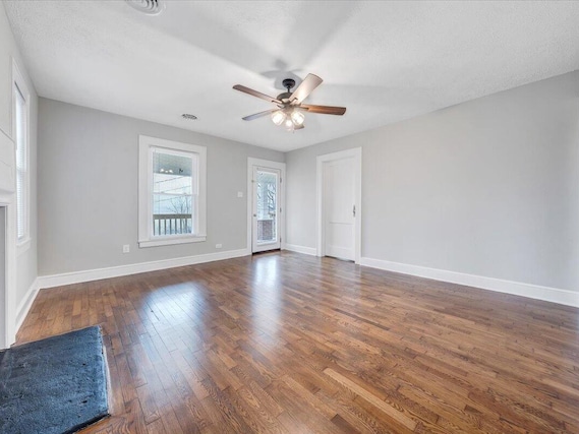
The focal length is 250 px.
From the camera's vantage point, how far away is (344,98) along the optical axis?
10.6 feet

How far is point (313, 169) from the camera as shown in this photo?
5.57m

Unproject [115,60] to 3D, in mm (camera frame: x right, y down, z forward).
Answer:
(-1699, -1535, 2503)

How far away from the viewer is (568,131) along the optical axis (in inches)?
103

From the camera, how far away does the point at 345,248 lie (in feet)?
17.0

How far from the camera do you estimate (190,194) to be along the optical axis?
188 inches

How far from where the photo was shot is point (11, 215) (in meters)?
2.05

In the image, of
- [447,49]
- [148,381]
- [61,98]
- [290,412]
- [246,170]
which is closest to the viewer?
[290,412]

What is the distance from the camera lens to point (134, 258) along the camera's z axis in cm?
415

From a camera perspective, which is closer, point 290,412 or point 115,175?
point 290,412

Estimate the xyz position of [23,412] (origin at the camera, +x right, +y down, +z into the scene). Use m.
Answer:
(-1.37, 1.01, 1.34)

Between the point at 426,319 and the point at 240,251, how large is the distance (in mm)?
3936

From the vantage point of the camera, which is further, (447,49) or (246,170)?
(246,170)

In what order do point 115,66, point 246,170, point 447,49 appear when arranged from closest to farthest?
point 447,49 → point 115,66 → point 246,170

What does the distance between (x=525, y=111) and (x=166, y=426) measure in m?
4.40

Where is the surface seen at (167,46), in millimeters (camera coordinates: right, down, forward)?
(-1083, -1524, 2262)

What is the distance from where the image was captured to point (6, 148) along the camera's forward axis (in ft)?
6.22

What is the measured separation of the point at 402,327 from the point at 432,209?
218cm

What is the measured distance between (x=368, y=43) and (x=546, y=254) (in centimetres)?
304

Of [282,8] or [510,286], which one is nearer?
[282,8]

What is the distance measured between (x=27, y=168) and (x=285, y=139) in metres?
3.78

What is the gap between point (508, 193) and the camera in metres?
3.01

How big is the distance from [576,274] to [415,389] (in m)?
2.64
